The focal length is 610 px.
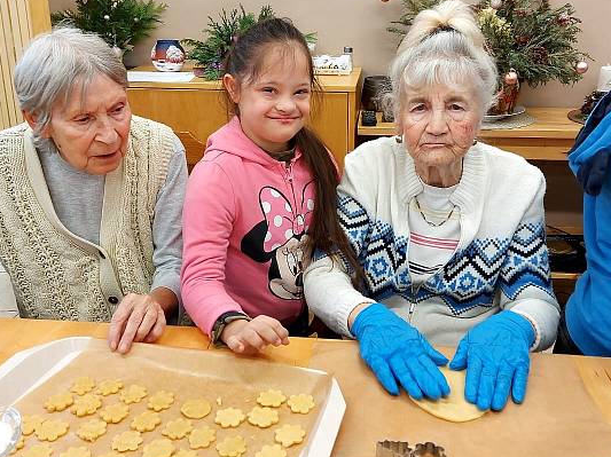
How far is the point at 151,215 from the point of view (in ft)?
4.80

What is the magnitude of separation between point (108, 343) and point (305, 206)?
1.70ft

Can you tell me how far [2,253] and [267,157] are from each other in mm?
638

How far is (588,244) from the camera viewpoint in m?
1.17

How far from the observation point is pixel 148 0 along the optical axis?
3041 mm

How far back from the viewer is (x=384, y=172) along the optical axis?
1341mm

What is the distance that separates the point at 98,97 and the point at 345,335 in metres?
0.70

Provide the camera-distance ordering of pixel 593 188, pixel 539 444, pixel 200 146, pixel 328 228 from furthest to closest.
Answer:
1. pixel 200 146
2. pixel 328 228
3. pixel 593 188
4. pixel 539 444

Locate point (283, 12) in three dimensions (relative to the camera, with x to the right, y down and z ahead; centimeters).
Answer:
(-11, -109, 299)

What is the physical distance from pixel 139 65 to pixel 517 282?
2495 millimetres

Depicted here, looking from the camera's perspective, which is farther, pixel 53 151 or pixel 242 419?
pixel 53 151

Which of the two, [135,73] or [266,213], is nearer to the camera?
[266,213]

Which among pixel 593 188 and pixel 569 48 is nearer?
pixel 593 188

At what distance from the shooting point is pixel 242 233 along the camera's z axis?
134 centimetres

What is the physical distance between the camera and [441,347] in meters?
1.13

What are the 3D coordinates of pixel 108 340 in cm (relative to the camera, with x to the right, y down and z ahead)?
(-35, 20, 109)

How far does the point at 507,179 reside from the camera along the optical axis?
1.30 m

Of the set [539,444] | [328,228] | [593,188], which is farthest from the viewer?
[328,228]

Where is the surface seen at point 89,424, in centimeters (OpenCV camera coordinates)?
(-32, 29, 92)

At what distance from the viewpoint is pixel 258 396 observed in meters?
0.97

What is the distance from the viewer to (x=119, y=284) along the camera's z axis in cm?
141

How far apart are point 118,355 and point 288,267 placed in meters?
0.45

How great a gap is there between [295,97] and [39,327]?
687 millimetres
